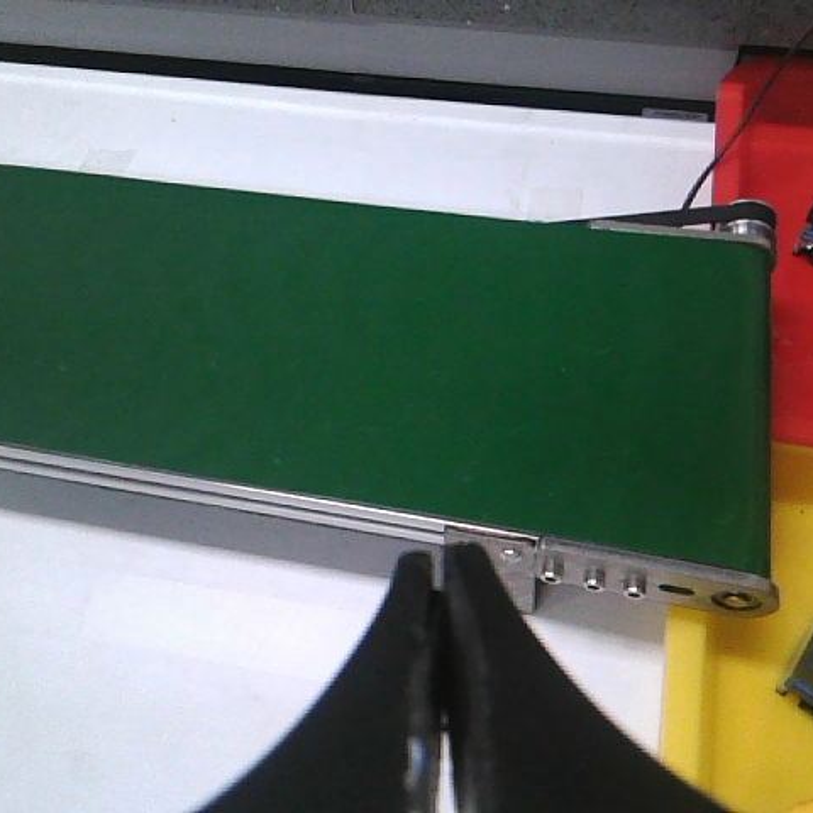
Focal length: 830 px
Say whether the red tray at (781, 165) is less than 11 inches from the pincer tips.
no
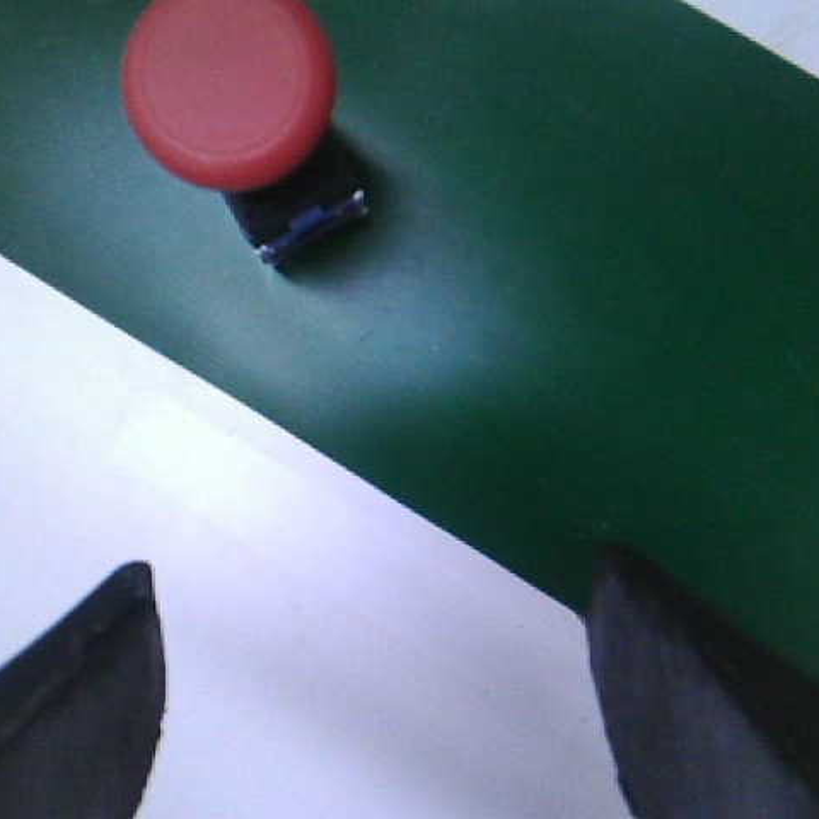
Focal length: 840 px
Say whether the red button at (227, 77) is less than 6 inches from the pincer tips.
yes
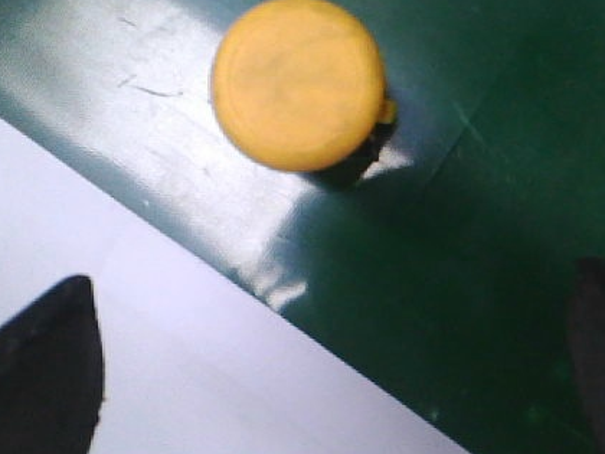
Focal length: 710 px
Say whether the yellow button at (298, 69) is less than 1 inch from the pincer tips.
no
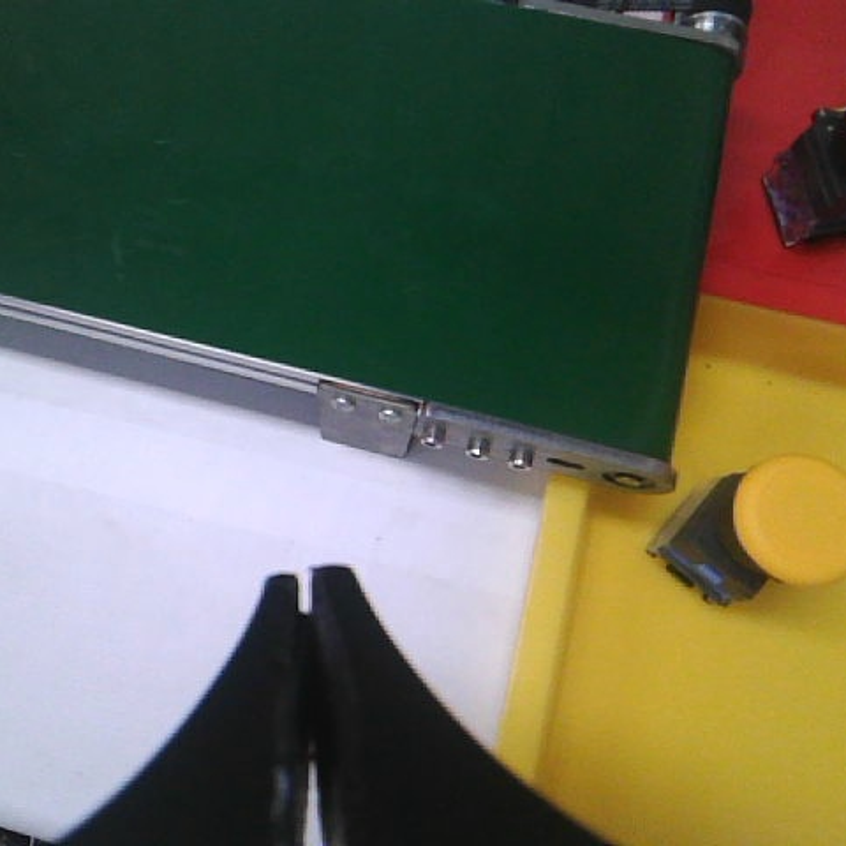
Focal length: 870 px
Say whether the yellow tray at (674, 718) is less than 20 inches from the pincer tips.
yes
